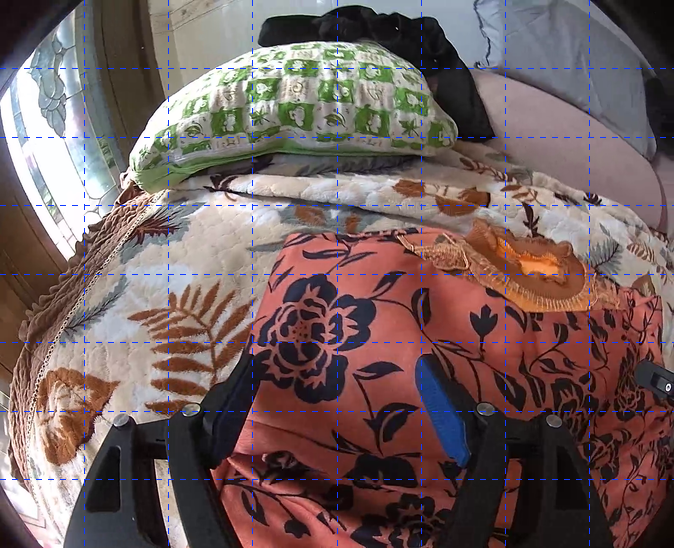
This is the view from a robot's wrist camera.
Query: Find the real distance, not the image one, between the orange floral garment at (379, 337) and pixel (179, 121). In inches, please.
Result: 14.4in.
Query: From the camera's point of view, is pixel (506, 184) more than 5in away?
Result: Yes.
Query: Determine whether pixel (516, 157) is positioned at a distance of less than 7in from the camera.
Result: No.
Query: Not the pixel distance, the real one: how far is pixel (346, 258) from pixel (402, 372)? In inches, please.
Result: 3.3in.
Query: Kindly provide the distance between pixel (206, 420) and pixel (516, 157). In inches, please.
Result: 21.1in.
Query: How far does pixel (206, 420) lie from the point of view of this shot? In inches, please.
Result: 2.7in.
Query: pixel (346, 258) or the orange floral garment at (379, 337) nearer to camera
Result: The orange floral garment at (379, 337).
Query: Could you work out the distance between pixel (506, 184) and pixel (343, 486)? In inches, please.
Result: 16.8in.
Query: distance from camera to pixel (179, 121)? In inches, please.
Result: 9.7in.
